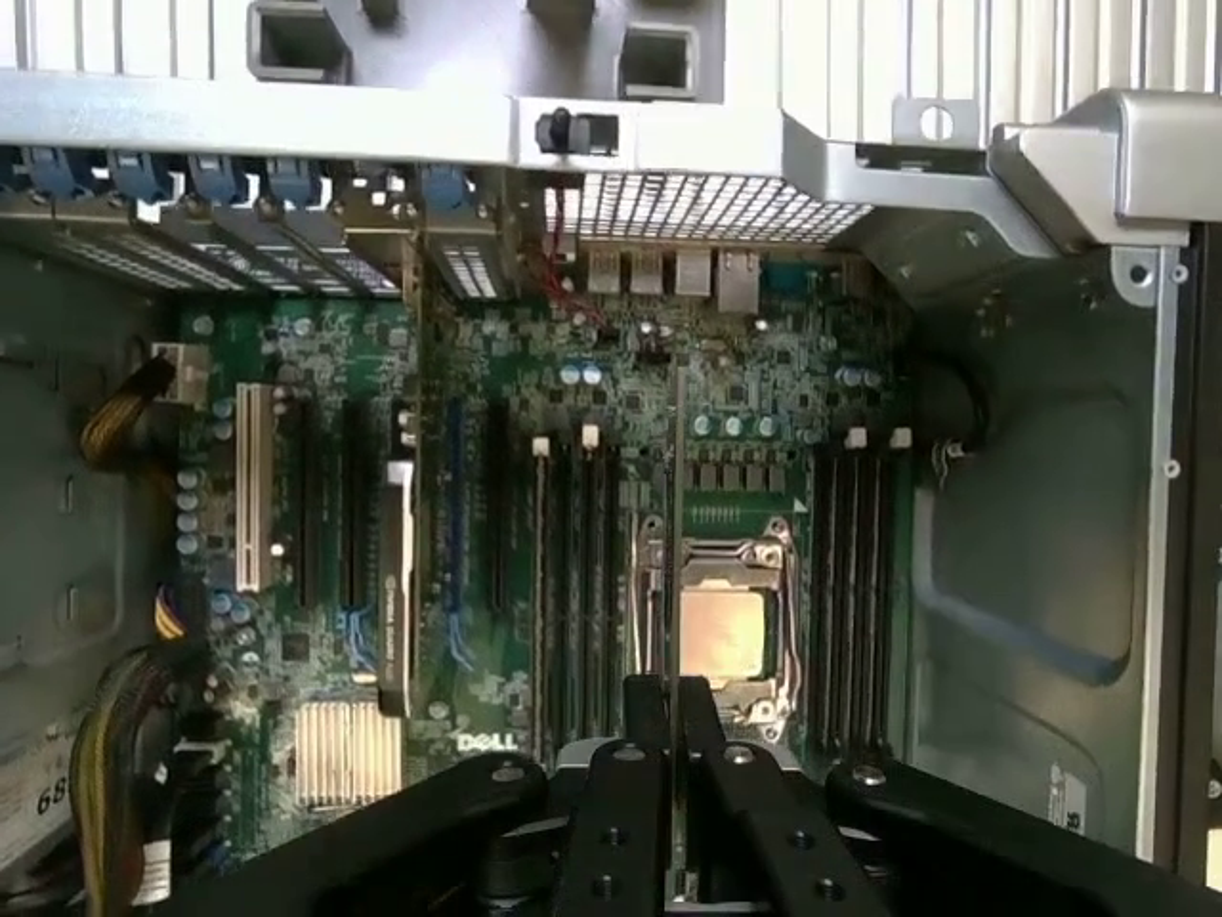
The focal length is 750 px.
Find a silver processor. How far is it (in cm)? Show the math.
Location: (724, 629)
Endpoints: (722, 591), (722, 684)
Span in pixels = 684 − 591 = 93 px
Real span ≈ 4.2 cm
Distance from the camera = focal length × real span ÷ span in pixels = 750 × 4.2 ÷ 93 = 33.9 cm
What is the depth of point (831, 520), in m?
0.338
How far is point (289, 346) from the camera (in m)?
0.320
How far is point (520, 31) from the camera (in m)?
0.335
